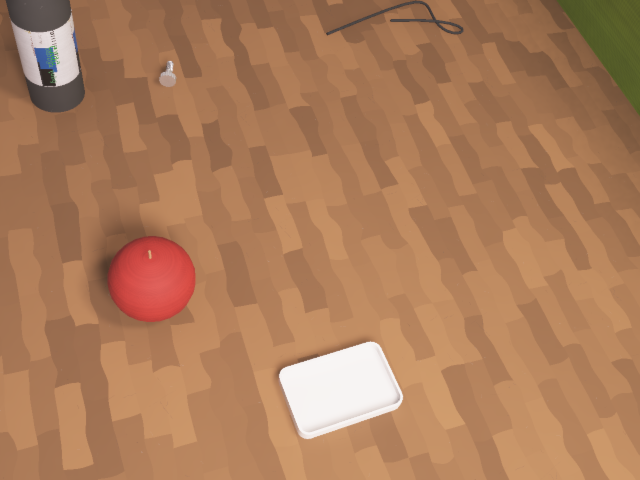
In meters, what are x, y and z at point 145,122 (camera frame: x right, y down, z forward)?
(-0.197, -0.133, 0.862)

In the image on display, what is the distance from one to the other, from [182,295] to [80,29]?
0.424 meters

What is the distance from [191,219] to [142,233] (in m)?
0.052

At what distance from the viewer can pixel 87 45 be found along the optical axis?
36.09 inches

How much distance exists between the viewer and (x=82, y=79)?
0.855 metres

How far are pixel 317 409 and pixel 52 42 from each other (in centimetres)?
45.2

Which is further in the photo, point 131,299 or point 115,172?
point 115,172

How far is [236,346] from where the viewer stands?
0.723 m

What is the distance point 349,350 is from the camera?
2.381ft

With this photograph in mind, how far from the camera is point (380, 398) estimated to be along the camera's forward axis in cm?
70.9

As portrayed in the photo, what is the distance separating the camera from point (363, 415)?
69.0 centimetres

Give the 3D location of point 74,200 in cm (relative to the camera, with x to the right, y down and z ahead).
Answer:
(-25.4, -4.1, 79.0)

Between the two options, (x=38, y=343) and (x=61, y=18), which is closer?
(x=38, y=343)

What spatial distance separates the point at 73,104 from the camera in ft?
2.805

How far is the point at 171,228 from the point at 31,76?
0.225 meters

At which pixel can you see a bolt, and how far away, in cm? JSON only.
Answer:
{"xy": [168, 76], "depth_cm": 88.2}

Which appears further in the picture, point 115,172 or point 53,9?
point 115,172

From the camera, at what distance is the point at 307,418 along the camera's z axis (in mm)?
689
